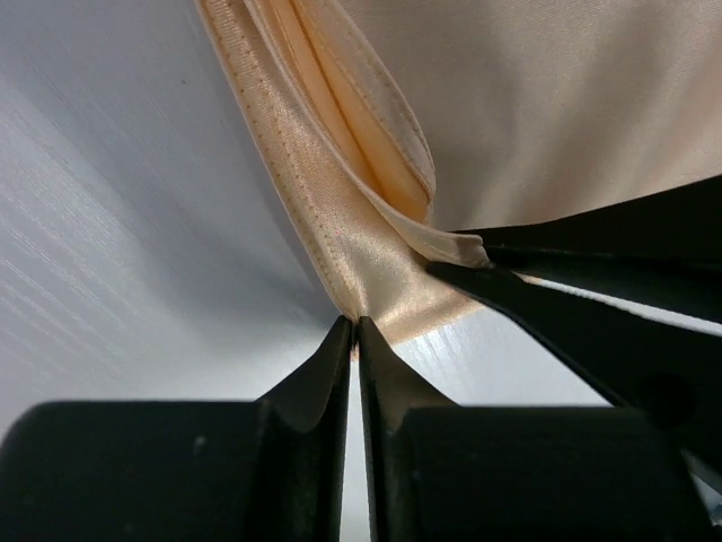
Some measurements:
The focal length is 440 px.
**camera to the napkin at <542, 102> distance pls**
around 12.6 cm

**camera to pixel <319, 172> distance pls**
around 11.5 cm

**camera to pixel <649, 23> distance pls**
around 12.3 cm

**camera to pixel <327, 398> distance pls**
around 8.1 cm

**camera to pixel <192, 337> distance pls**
around 13.5 cm

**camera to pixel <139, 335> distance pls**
around 12.8 cm

